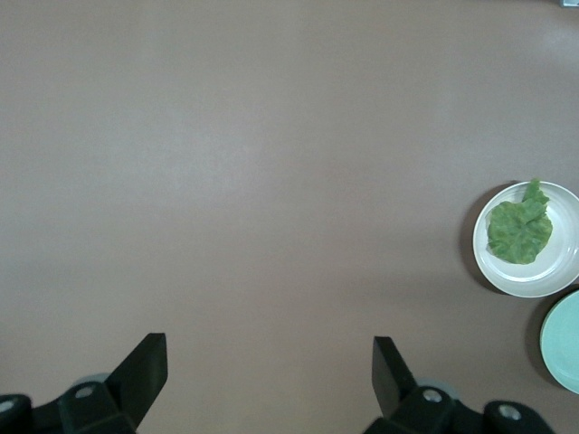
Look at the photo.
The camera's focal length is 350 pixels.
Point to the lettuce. 517,229
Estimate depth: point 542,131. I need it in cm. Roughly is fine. 60
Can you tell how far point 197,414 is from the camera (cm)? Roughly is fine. 66
